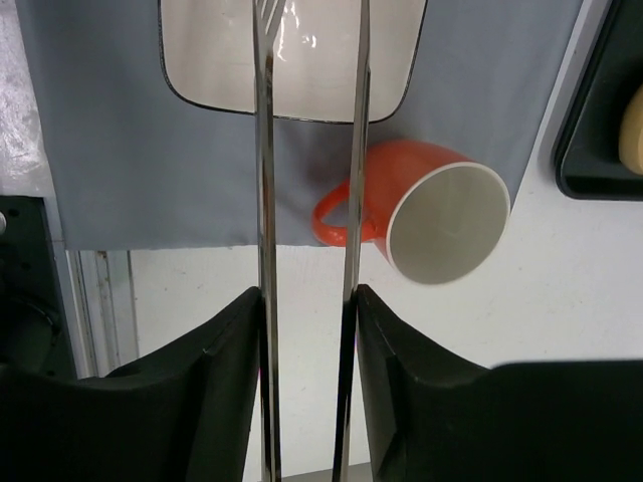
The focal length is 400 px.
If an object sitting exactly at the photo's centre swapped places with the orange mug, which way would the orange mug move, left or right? left
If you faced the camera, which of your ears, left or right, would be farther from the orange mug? right
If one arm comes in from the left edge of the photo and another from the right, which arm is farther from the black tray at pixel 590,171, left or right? left
